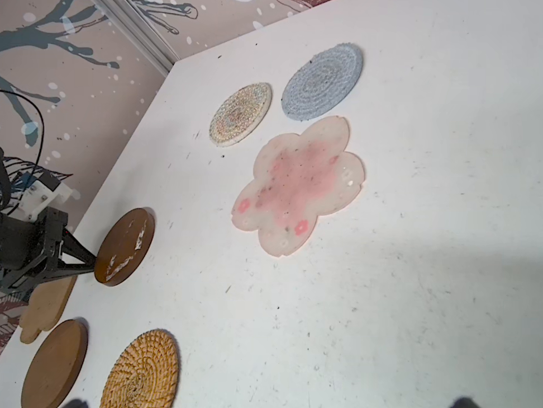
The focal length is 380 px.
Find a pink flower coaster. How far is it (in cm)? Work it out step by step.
Location: (306, 182)
Edge pixels: (243, 230), (348, 137)
Apparent size = √((348 - 243)² + (230 - 137)²) = 140 px
Real size ≈ 14.0 cm
Distance = focal length × real size / apparent size = 380 × 14.0 / 140 = 38.0 cm
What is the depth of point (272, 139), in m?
0.455
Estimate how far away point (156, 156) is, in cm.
62.6
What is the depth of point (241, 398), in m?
0.301
